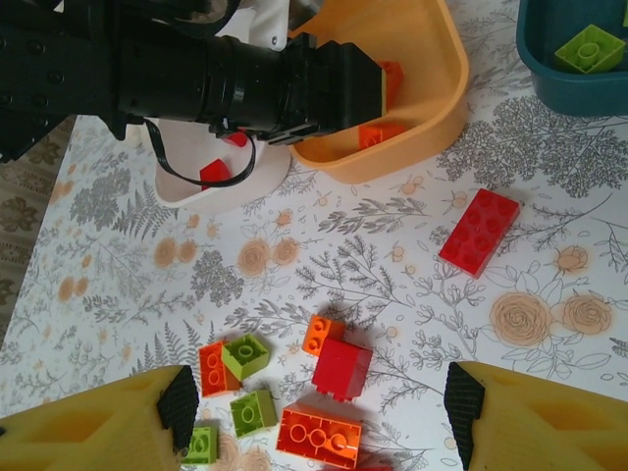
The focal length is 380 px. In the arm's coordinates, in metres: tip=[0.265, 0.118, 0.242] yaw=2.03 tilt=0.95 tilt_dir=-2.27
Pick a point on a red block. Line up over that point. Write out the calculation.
Red block: pixel (492, 213)
Spot straight below the gripper: (474, 388)
Error right in the image ~ 0.036 m
Error up in the image ~ 0.123 m
Image right, in the arm's axes = (cos(yaw), sin(yaw)) = (cos(2.03), sin(2.03)) = (-0.443, 0.896)
Image up, in the arm's axes = (-sin(yaw), cos(yaw)) = (-0.896, -0.443)
Move = error right * image right + error up * image up = 0.036 * (-0.443, 0.896) + 0.123 * (-0.896, -0.443) = (-0.126, -0.022) m
New position = tip + move = (0.265, 0.118) + (-0.126, -0.022) = (0.139, 0.096) m
Distance to move = sqrt((-0.126)**2 + (-0.022)**2) = 0.128 m
Lined up before the move (within 0.02 m)? 0.128 >= 0.02, so no
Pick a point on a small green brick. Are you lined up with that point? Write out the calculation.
Small green brick: pixel (245, 355)
Spot straight below the gripper: (474, 388)
Error right in the image ~ -0.192 m
Error up in the image ~ 0.034 m
Image right, in the arm's axes = (cos(yaw), sin(yaw)) = (cos(2.03), sin(2.03)) = (-0.443, 0.896)
Image up, in the arm's axes = (-sin(yaw), cos(yaw)) = (-0.896, -0.443)
Move = error right * image right + error up * image up = -0.192 * (-0.443, 0.896) + 0.034 * (-0.896, -0.443) = (0.055, -0.187) m
New position = tip + move = (0.265, 0.118) + (0.055, -0.187) = (0.320, -0.069) m
Distance to move = sqrt(0.055**2 + (-0.187)**2) = 0.195 m
Lined up (within 0.02 m)? 0.195 >= 0.02, so no
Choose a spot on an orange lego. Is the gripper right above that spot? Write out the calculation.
Orange lego: pixel (321, 328)
Spot straight below the gripper: (474, 388)
Error right in the image ~ -0.108 m
Error up in the image ~ 0.049 m
Image right, in the arm's axes = (cos(yaw), sin(yaw)) = (cos(2.03), sin(2.03)) = (-0.443, 0.896)
Image up, in the arm's axes = (-sin(yaw), cos(yaw)) = (-0.896, -0.443)
Move = error right * image right + error up * image up = -0.108 * (-0.443, 0.896) + 0.049 * (-0.896, -0.443) = (0.004, -0.118) m
New position = tip + move = (0.265, 0.118) + (0.004, -0.118) = (0.269, 0.000) m
Distance to move = sqrt(0.004**2 + (-0.118)**2) = 0.118 m
Lined up (within 0.02 m)? 0.118 >= 0.02, so no
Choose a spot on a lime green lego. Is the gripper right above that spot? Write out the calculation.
Lime green lego: pixel (253, 412)
Spot straight below the gripper: (474, 388)
Error right in the image ~ -0.184 m
Error up in the image ~ -0.015 m
Image right, in the arm's axes = (cos(yaw), sin(yaw)) = (cos(2.03), sin(2.03)) = (-0.443, 0.896)
Image up, in the arm's axes = (-sin(yaw), cos(yaw)) = (-0.896, -0.443)
Move = error right * image right + error up * image up = -0.184 * (-0.443, 0.896) + (-0.015) * (-0.896, -0.443) = (0.095, -0.158) m
New position = tip + move = (0.265, 0.118) + (0.095, -0.158) = (0.360, -0.040) m
Distance to move = sqrt(0.095**2 + (-0.158)**2) = 0.184 m
Lined up (within 0.02 m)? 0.184 >= 0.02, so no
